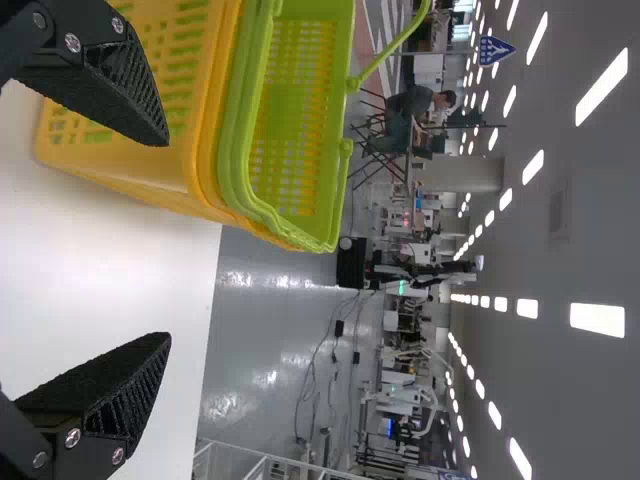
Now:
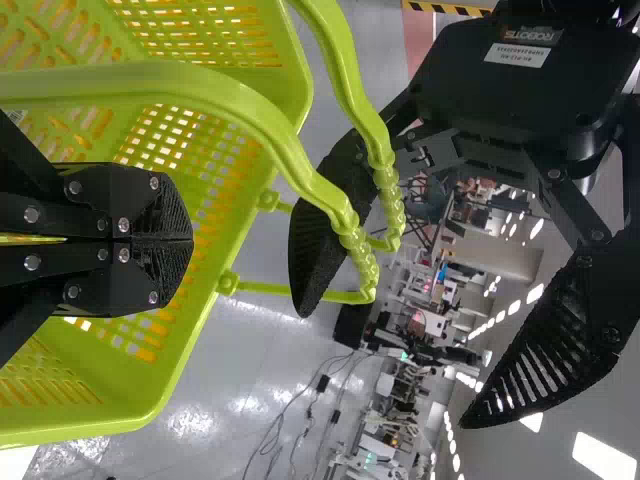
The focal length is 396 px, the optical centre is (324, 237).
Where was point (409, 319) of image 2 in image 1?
[398, 254]
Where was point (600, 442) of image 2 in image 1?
[591, 305]
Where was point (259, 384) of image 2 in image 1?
[287, 338]
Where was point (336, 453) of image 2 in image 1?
[365, 391]
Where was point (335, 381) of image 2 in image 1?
[348, 324]
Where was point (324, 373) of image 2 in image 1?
[338, 318]
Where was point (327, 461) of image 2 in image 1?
[358, 400]
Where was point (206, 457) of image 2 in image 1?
[261, 411]
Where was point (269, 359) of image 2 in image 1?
[290, 313]
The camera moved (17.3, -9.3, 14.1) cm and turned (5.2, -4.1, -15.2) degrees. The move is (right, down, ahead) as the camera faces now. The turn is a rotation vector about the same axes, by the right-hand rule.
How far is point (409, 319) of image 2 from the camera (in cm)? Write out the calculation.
Match in image 1: (398, 254)
Lens distortion: small
Corrected for the turn = (398, 254) rotated by (-5.2, 4.1, 15.2) degrees = (416, 314)
Disparity in x = 416 − 409 = 7 px, too small to triangulate
Estimated depth ≈ 844.1 cm
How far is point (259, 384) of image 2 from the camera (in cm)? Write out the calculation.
Match in image 1: (287, 338)
Lens distortion: small
Corrected for the turn = (287, 338) rotated by (-5.2, 4.1, 15.2) degrees = (284, 366)
Disparity in x = 284 − 259 = 25 px
Pixels from centre = 284 − 324 = -40 px
Depth = (focal length × move right − pixels from centre × move ahead) / disparity = (396 × 17.3 − (-40) × 14.1) / 25 = (6850.8 − (-564)) / 25 = 7414.8 / 25 = 296.6 cm
